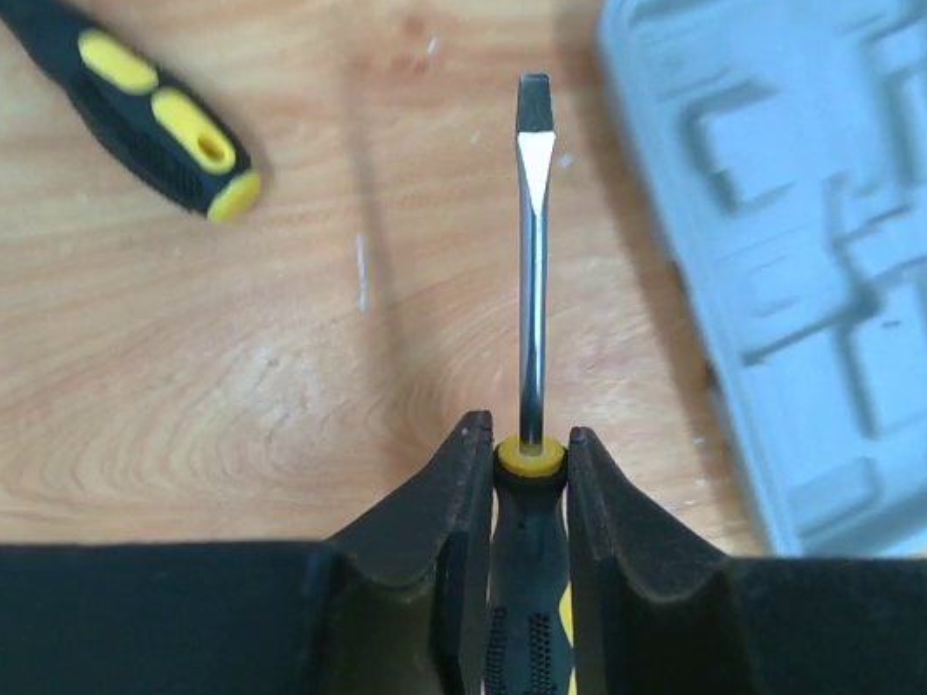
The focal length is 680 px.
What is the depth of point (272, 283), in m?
0.196
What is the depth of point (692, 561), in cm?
7.7
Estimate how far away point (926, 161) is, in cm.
21.8
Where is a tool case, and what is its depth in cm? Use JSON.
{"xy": [847, 103], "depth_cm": 22.0}
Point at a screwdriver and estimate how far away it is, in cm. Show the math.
Position in the image: (138, 110)
Endpoints: (77, 109), (132, 49)
Size in the image = √((132 - 77)² + (109 - 49)²) = 81 px
Real size ≈ 2.0 cm
Distance from the camera = focal length × real size / size in the image = 680 × 2.0 / 81 = 16.8 cm
